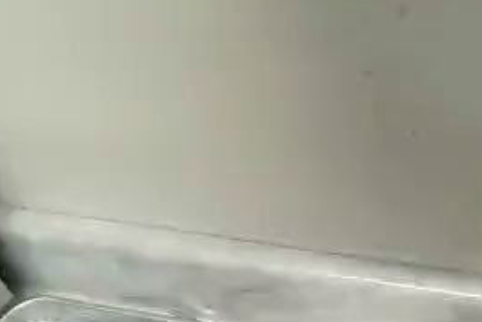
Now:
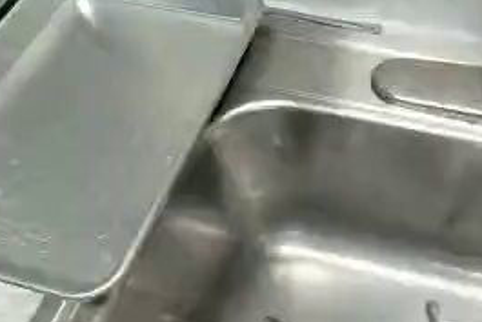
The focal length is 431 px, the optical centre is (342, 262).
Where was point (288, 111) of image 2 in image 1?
out of view
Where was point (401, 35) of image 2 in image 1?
out of view
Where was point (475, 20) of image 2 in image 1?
out of view
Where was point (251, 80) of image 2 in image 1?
out of view
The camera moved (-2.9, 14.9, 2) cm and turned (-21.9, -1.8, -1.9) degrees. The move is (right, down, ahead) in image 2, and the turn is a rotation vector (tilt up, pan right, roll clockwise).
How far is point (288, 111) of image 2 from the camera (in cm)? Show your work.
Same point in image 1: out of view, so can't triangulate
Depth by eye ≈ 38.5 cm
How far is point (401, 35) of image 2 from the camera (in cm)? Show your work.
Same point in image 1: out of view, so can't triangulate
Depth by eye ≈ 40.7 cm
